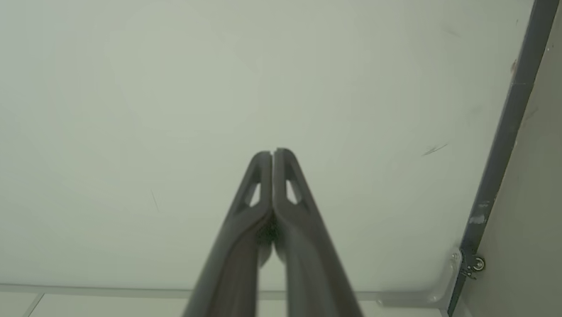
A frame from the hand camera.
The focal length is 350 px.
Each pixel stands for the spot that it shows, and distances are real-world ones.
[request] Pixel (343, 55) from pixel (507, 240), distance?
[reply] 0.611 meters
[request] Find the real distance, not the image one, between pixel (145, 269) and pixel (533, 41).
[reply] 1.138 meters
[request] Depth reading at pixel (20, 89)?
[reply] 0.753 meters
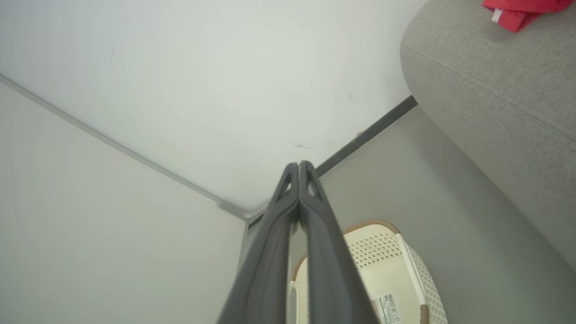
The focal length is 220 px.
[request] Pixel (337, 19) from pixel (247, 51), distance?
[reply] 0.280 meters
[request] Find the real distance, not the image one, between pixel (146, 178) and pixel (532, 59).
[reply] 1.127 meters
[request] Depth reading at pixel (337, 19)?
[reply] 0.627 meters
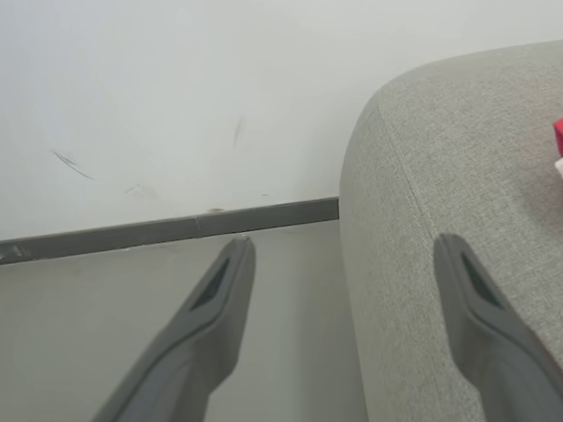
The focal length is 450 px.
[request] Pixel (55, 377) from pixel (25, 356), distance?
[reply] 0.077 meters
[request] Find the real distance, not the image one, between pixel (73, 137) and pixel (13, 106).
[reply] 0.089 meters
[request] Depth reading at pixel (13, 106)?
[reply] 0.728 meters
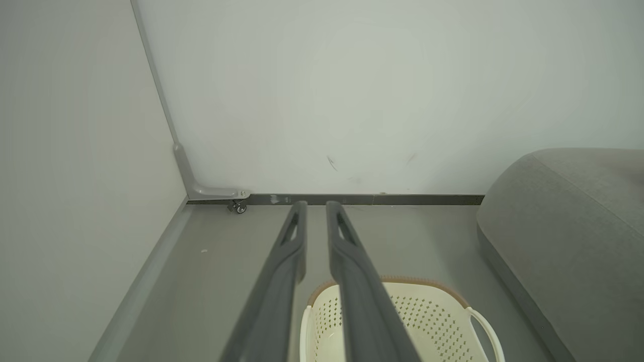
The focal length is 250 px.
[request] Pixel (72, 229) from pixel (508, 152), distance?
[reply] 1.208 meters
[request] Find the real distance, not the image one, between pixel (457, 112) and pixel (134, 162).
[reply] 0.928 meters
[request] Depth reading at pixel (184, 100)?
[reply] 0.744 meters
